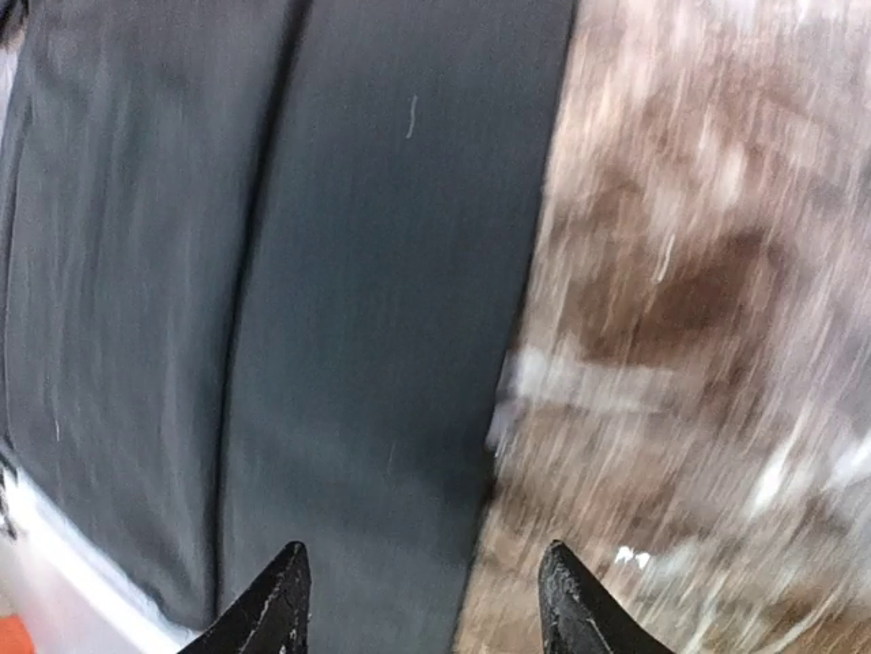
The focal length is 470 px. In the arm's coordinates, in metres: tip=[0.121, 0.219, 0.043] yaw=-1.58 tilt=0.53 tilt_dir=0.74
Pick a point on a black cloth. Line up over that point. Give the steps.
Black cloth: at (270, 203)
Spot straight below the gripper: (470, 503)
Error right in the image ≈ -0.067 m
Error up in the image ≈ 0.089 m
Image right, in the arm's axes = (cos(yaw), sin(yaw)) = (cos(-1.58), sin(-1.58)) = (-0.009, -1.000)
Image up, in the arm's axes = (-sin(yaw), cos(yaw)) = (1.000, -0.009)
Move = error right × image right + error up × image up = -0.067 × (-0.009, -1.000) + 0.089 × (1.000, -0.009) = (0.090, 0.066) m
Goal = tip + move = (0.121, 0.219) + (0.090, 0.066) = (0.211, 0.285) m
Length of the move = √(0.090² + 0.066²) = 0.112 m
Lined up already (within 0.02 m)? 0.112 ≥ 0.02, so no
